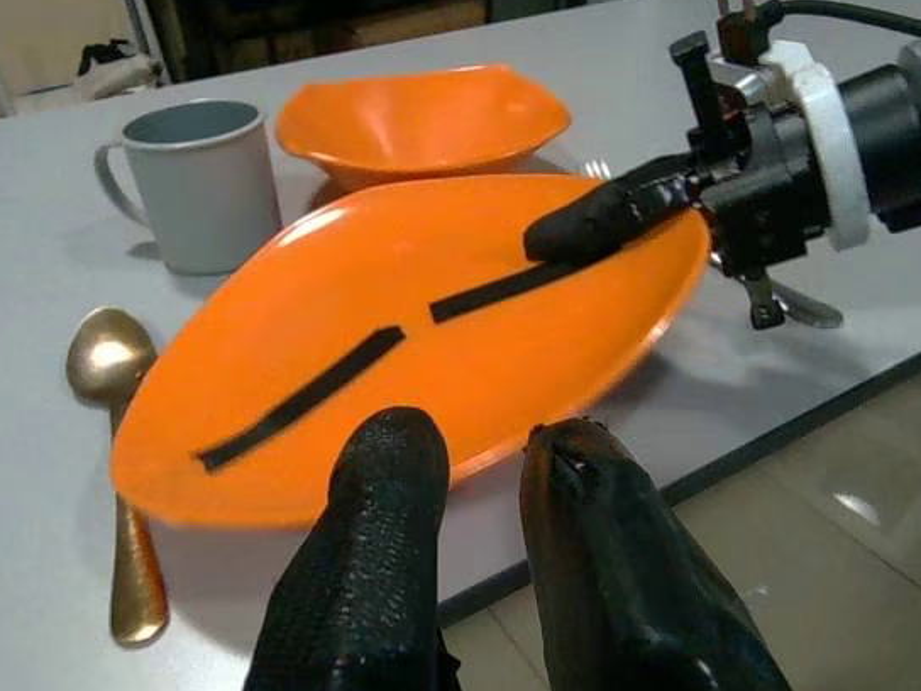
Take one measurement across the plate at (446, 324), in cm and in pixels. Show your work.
True span: about 22.0 cm
Edge pixels: (124, 421), (706, 247)
Span in the image = sqrt((706 - 124)^2 + (421 - 247)^2) = 607 px
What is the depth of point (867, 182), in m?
0.218
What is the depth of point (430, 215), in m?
0.350
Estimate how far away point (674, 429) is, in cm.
28.0
